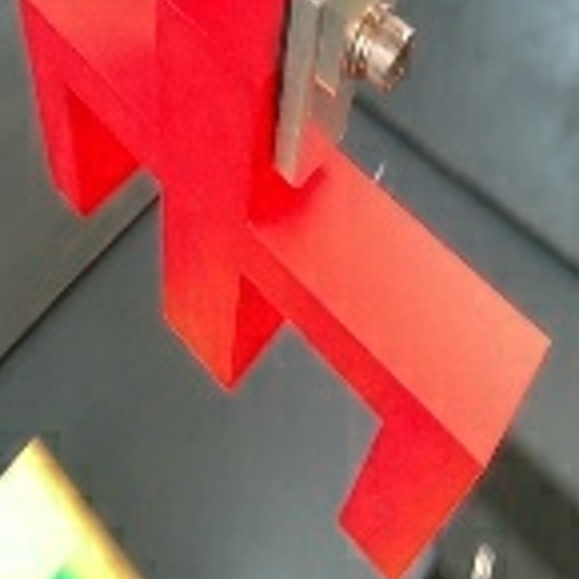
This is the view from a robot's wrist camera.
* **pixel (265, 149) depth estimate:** 0.145 m
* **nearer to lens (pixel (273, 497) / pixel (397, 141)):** pixel (273, 497)
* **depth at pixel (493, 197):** 0.522 m
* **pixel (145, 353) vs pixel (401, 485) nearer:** pixel (401, 485)
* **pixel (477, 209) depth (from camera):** 0.523 m
